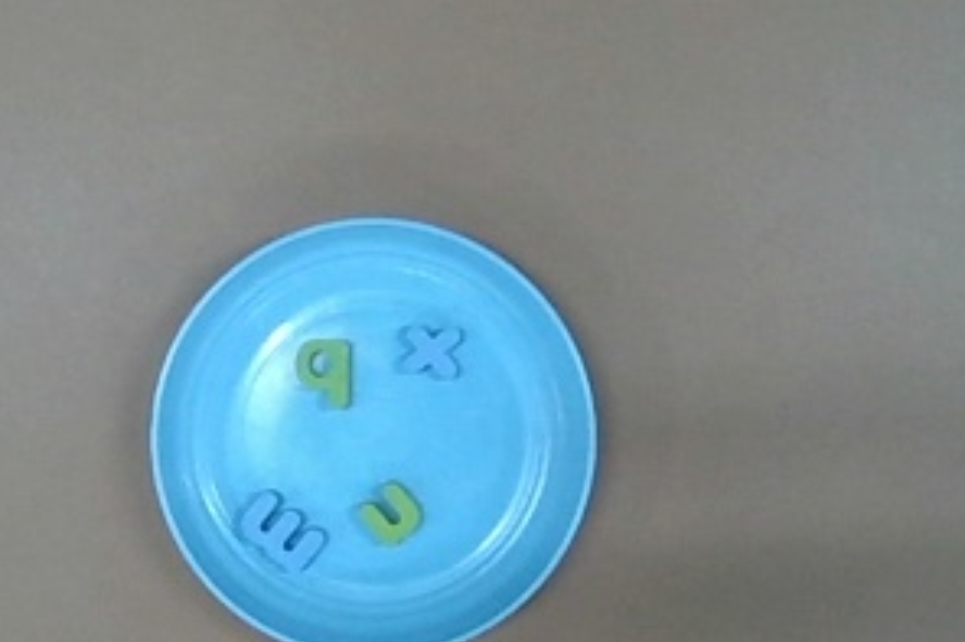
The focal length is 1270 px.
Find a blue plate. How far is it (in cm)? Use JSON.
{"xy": [373, 405], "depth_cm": 58.7}
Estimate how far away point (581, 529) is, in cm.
59.7
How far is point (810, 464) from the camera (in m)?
0.596
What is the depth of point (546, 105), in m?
0.583
